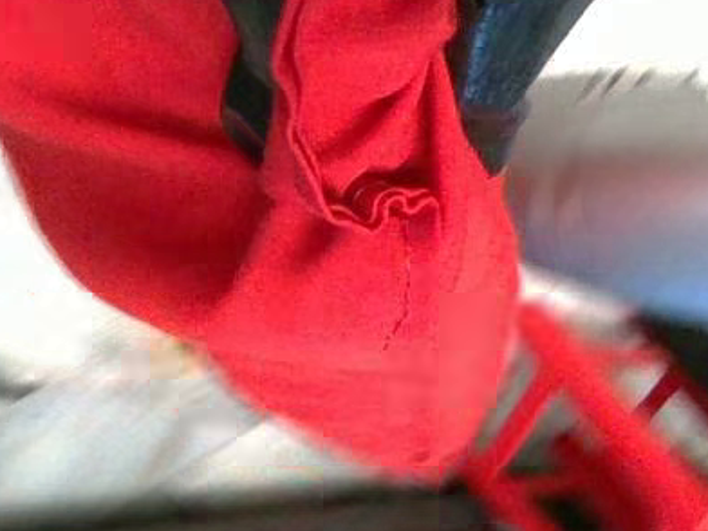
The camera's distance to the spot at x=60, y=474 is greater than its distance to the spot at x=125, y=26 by 91.9 centimetres.
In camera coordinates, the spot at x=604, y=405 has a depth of 105.3 centimetres.
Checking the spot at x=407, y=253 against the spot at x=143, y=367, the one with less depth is the spot at x=407, y=253.
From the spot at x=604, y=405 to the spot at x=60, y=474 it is 78.1 centimetres.
